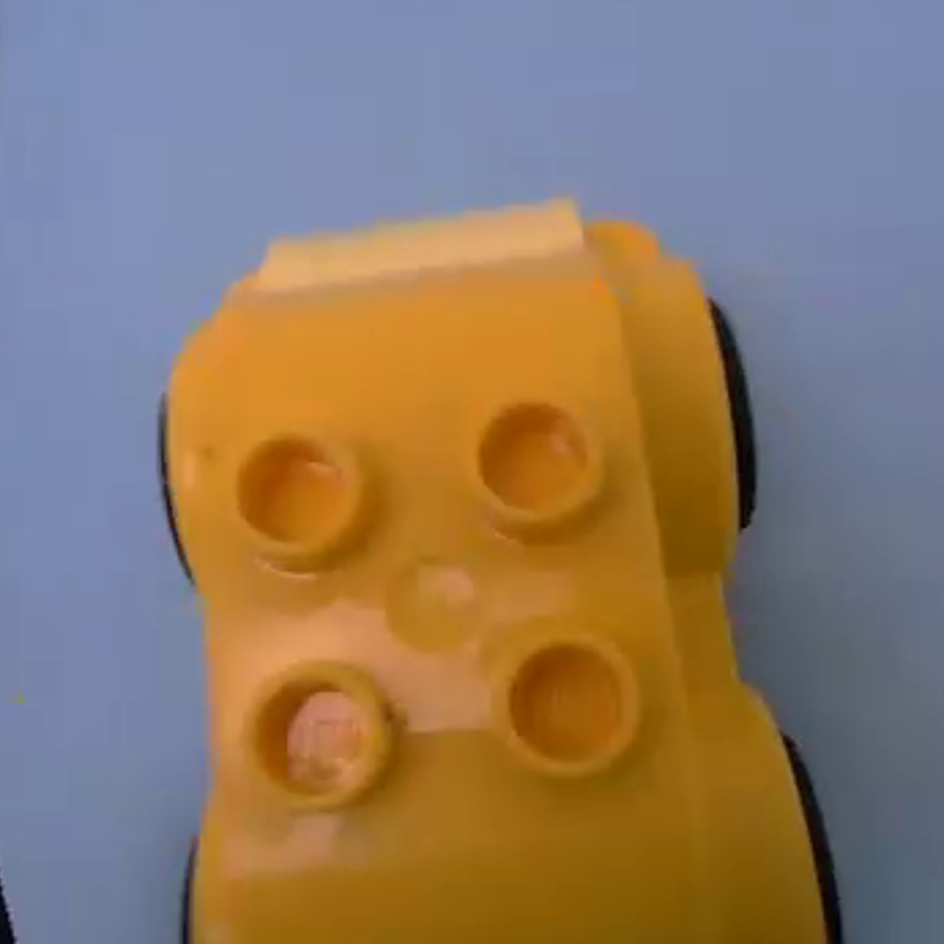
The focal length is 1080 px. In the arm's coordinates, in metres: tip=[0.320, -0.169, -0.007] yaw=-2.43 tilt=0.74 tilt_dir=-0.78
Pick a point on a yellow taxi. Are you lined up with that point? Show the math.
Yellow taxi: pixel (439, 879)
Spot straight below the gripper: (517, 890)
Gap right in the image ~ -0.004 m
Gap up in the image ~ 0.002 m
Image right, in the arm's axes = (cos(yaw), sin(yaw)) = (cos(-2.43), sin(-2.43)) = (-0.757, -0.653)
Image up, in the arm's axes = (-sin(yaw), cos(yaw)) = (0.653, -0.757)
Move = gap right * image right + gap up * image up = -0.004 * (-0.757, -0.653) + 0.002 * (0.653, -0.757) = (0.004, 0.001) m
Target = tip + move = (0.320, -0.169) + (0.004, 0.001) = (0.324, -0.168) m
Length of the move = sqrt(0.004**2 + 0.001**2) = 0.004 m
Lined up (within 0.02 m)? 0.004 < 0.02, so yes
